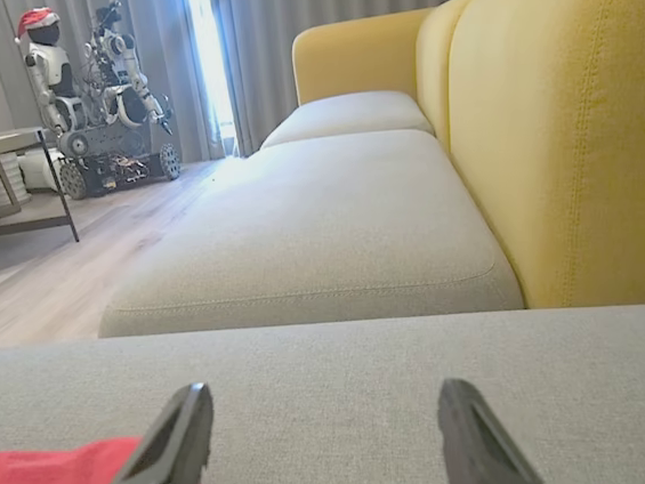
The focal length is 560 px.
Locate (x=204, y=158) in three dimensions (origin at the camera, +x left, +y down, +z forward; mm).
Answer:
(818, -568, 4084)

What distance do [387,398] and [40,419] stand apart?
26.4cm

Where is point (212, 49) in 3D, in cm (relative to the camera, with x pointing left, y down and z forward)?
(70.9, -121.8, 391.7)

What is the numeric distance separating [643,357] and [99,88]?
374.1 cm

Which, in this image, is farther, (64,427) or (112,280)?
(112,280)

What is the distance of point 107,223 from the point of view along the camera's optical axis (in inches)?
106.67

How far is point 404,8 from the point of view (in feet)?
12.368

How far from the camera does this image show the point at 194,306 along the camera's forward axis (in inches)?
28.57

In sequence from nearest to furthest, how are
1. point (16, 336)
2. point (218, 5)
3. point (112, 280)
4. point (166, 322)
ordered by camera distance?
point (166, 322) < point (16, 336) < point (112, 280) < point (218, 5)

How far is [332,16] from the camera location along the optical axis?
381.2 centimetres

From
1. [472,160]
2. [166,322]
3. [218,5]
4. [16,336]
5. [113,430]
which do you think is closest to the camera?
[113,430]

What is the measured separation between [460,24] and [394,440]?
1366 mm

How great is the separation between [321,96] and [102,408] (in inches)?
110.41

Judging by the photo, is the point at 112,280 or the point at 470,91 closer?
the point at 470,91

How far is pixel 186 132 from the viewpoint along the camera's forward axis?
4055 millimetres

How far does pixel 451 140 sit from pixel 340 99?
1.306 metres

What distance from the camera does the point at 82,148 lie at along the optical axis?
3.505 meters

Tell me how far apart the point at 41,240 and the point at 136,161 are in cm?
107.8

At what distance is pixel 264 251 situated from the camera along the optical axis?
79.1 cm

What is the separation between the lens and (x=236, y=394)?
0.402 metres

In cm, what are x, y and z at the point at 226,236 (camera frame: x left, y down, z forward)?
(14.6, -0.7, 87.3)

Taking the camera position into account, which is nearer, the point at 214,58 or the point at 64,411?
the point at 64,411

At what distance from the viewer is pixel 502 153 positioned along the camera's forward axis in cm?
86.5
